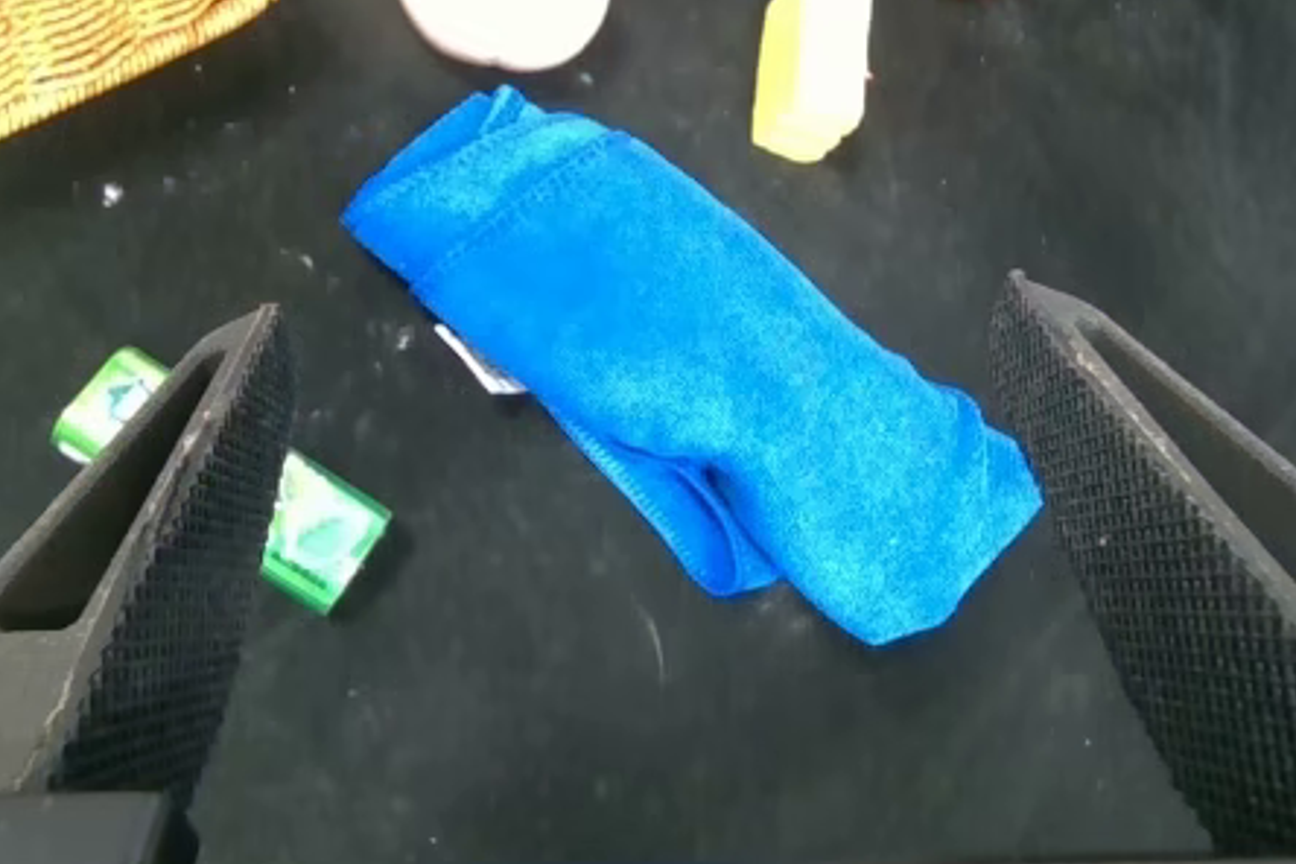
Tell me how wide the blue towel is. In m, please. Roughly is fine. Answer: ~0.08 m
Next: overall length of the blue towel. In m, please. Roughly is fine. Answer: ~0.20 m
